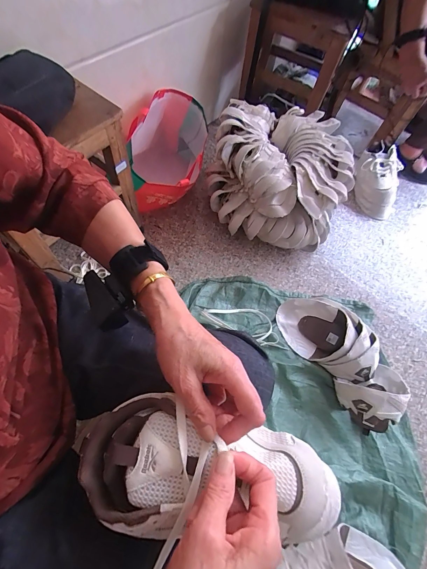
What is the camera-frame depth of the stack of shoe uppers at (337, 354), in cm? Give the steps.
Edge pixels: (288, 299), (398, 422)
Physical size across the view ≈ 42.1 cm
Apparent size = √((398 - 288)² + (422 - 299)²) = 165 px
Focal length ≈ 280 px
Depth = focal length × physical size / apparent size = 280 × 42.1 / 165 = 71.4 cm
